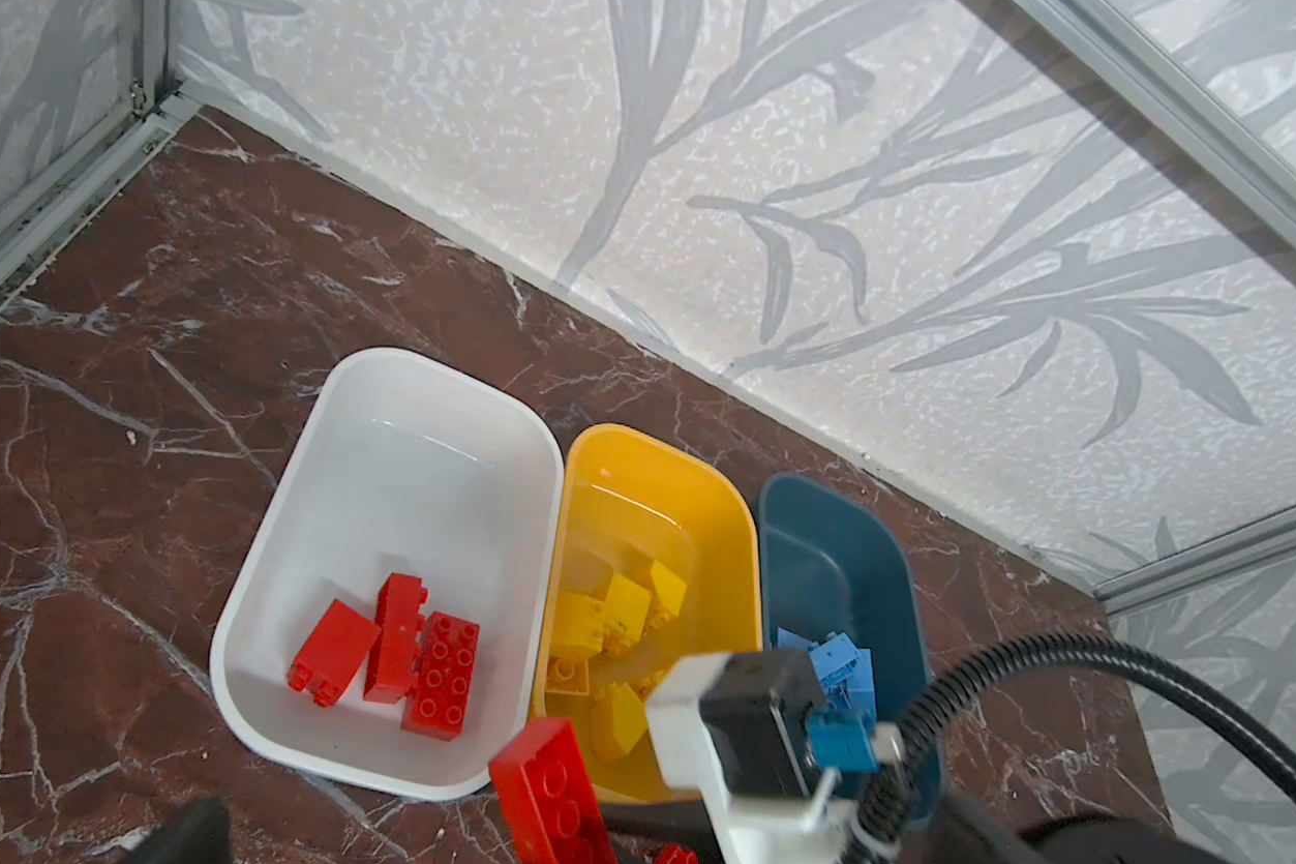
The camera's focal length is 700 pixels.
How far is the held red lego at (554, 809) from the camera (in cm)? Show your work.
True size ≈ 3.6 cm
Edge pixels: (507, 824), (596, 796)
Size in the image = √((596 − 507)² + (824 − 796)²) = 93 px
Distance from the camera = focal length × true size / size in the image = 700 × 3.6 / 93 = 27.1 cm
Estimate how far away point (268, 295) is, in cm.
51.5
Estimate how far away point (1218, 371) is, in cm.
66.9
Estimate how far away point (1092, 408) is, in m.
0.721
